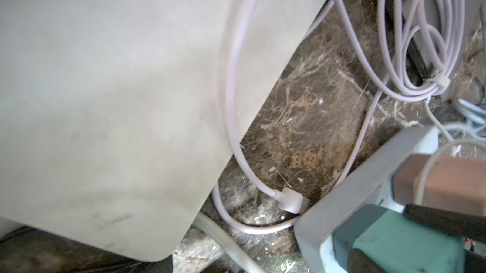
Tell me how to nudge the arm so it's aiming right at the brownish-pink charger at (449, 185). No need to be exact. Answer in a sentence.
=> Translate 0.11 meters to the right and 0.03 meters up.
How far apart sideways are the gripper tips and the white laptop at (112, 107), and in what direction? No need to be exact. Tell me briefly.
=> About 0.05 meters to the left.
Gripper-frame vertical error to the white laptop at (112, 107)? No need to be exact. Tell me briefly.
=> 0.07 meters up in the wrist view.
Say the depth of the white laptop at (112, 107). No need to be exact. Tell me briefly.
=> 0.07 meters or so.
